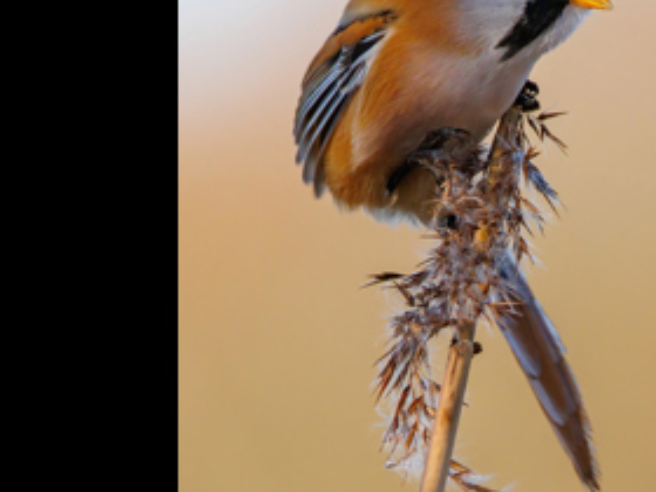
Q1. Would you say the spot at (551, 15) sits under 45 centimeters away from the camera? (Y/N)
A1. Y

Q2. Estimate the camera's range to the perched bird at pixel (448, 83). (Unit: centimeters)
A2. About 27.4 centimeters

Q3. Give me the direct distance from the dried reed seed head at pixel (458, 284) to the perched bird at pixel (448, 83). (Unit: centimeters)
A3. About 4.2 centimeters

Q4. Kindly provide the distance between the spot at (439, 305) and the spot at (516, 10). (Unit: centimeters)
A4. About 5.8 centimeters

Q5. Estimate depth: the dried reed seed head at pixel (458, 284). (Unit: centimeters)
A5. About 25.6 centimeters

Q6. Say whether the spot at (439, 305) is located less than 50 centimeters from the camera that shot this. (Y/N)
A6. Y

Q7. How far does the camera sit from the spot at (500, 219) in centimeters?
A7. About 25.8 centimeters

